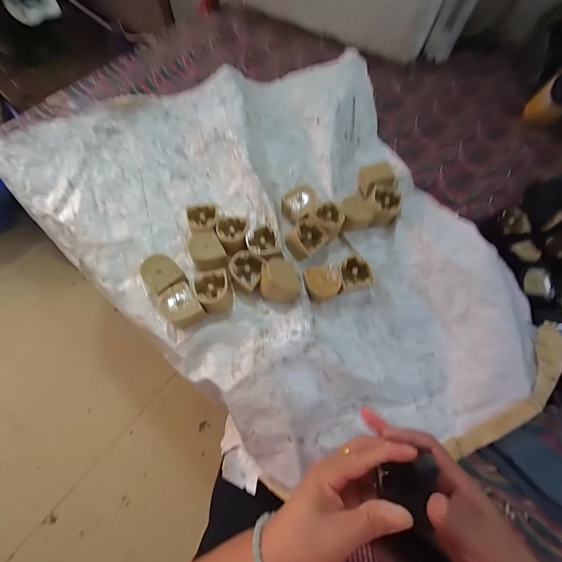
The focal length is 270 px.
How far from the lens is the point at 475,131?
1.783 feet

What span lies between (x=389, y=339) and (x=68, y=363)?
3.665ft

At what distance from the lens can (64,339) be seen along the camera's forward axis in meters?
1.01

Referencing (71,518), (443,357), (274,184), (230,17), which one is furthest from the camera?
(71,518)

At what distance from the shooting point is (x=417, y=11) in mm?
534

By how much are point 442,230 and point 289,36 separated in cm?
60.2

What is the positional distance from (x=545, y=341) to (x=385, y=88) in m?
0.56

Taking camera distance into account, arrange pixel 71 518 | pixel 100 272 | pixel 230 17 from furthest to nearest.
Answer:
pixel 71 518 → pixel 230 17 → pixel 100 272

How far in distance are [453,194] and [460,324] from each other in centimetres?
25.7

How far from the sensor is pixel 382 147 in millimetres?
511

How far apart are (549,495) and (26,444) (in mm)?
1322

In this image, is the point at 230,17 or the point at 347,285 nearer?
the point at 347,285

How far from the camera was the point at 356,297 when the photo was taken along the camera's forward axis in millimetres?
406

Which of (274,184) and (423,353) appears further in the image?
(274,184)

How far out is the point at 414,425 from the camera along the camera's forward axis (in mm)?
343

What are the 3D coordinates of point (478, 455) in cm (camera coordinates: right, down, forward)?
(24.4, 21.6, 33.8)

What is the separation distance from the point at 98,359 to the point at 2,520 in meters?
0.50

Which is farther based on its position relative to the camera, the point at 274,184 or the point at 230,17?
the point at 230,17

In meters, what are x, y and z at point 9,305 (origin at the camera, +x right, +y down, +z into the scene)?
(-1.029, 0.092, 1.041)

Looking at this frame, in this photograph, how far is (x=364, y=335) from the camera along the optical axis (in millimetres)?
385

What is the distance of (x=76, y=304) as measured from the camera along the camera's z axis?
103.1cm

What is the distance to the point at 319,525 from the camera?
0.721 ft

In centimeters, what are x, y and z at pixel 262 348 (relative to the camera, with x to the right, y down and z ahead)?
(-2.4, 8.6, 34.7)
